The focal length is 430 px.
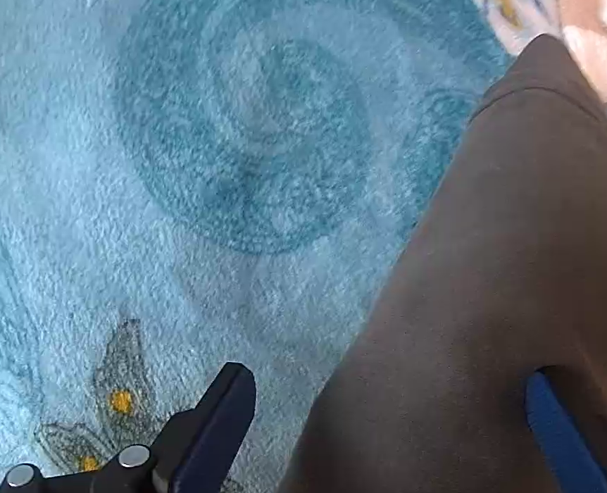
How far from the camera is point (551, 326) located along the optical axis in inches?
3.93

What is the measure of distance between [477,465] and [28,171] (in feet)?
0.582

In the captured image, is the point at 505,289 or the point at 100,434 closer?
the point at 505,289

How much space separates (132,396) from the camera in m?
0.146

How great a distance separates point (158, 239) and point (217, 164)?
1.44 inches

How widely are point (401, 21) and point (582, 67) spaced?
15.0 centimetres

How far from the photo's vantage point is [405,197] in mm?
194

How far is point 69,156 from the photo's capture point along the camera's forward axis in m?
0.145

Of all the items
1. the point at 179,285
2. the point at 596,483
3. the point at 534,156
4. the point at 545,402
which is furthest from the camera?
the point at 179,285

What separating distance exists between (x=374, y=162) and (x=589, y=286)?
110mm

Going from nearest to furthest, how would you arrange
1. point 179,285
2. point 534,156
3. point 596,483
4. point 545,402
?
1. point 596,483
2. point 545,402
3. point 534,156
4. point 179,285

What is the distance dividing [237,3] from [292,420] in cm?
17.8

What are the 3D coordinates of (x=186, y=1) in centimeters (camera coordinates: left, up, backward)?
(5.5, 10.4, -16.2)

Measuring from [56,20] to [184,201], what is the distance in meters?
0.099

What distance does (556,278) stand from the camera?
10.3 centimetres

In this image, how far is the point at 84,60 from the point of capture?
147mm

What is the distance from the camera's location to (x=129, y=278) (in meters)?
0.150

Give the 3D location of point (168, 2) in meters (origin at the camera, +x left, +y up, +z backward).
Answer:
(0.062, 0.103, -0.159)

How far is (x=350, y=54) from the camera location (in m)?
0.188

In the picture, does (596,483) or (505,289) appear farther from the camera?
(505,289)

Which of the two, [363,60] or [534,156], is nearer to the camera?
[534,156]

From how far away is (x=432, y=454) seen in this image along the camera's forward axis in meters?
0.101

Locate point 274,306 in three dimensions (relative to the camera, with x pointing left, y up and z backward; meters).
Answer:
(0.012, -0.023, -0.168)
